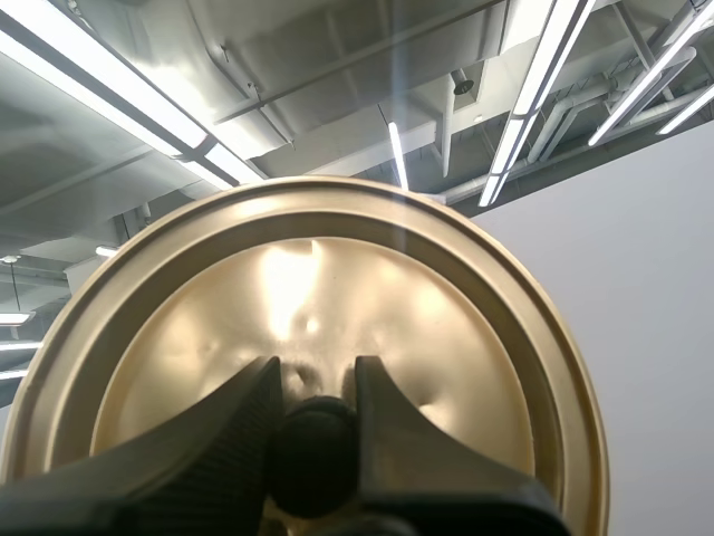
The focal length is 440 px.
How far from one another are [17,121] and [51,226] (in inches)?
39.99

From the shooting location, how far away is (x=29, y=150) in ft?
7.223

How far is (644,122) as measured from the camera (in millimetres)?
3741

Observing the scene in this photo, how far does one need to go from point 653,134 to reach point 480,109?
6.197ft

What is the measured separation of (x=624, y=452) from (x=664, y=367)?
0.161 meters

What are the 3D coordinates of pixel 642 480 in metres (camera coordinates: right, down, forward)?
(0.459, 0.354, 0.711)

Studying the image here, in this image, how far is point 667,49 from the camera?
257.3 cm

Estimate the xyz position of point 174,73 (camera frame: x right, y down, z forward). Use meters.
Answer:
(-0.895, -0.913, 2.026)

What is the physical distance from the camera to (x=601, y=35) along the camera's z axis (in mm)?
2847

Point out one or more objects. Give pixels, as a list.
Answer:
- golden lid (468, 335)

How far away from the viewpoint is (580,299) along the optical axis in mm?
817

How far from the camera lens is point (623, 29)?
280.3 centimetres

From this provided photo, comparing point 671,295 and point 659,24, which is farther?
point 659,24

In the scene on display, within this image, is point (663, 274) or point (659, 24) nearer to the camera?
point (663, 274)

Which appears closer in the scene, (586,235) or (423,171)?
(586,235)

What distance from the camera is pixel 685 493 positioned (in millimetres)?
688

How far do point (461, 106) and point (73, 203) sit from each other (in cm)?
272.0

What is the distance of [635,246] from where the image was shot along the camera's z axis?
0.811 metres
